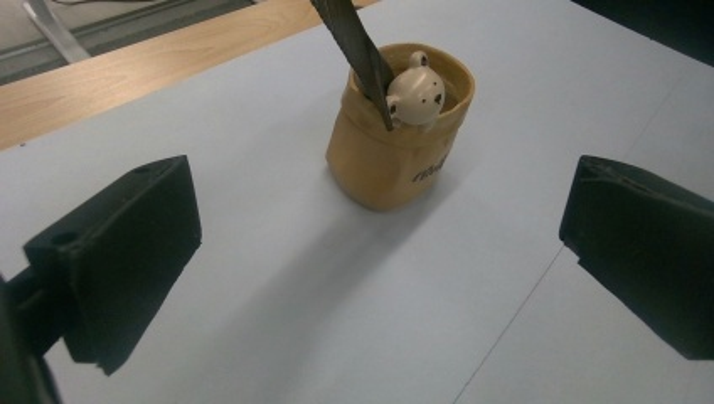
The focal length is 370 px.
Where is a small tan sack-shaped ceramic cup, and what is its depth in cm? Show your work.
Position in the image: (384, 164)
Endpoints: (343, 101), (450, 149)
Size in pixels = sqrt((450 - 343)^2 + (149 - 101)^2) = 117 px
True size ≈ 7.2 cm
Distance from the camera = focal length * true size / size in pixels = 370 * 7.2 / 117 = 22.8 cm
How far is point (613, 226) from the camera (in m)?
0.070
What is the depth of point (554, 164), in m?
0.297
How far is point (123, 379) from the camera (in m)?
0.171
